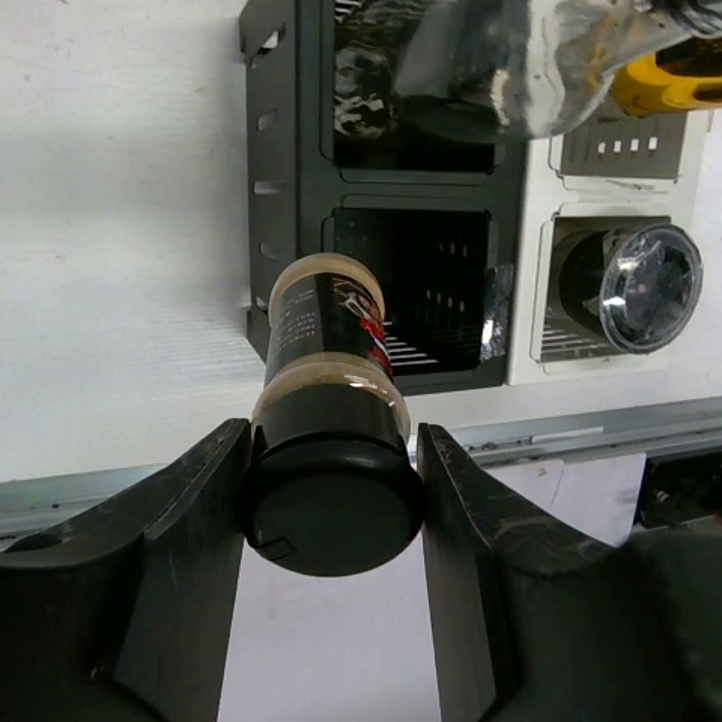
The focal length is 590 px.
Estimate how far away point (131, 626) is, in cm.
7.0
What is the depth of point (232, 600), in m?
0.125
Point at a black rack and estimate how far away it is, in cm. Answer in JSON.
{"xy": [420, 206], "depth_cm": 25.6}
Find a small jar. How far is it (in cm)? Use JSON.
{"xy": [330, 492], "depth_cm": 11.9}
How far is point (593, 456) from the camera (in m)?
0.509
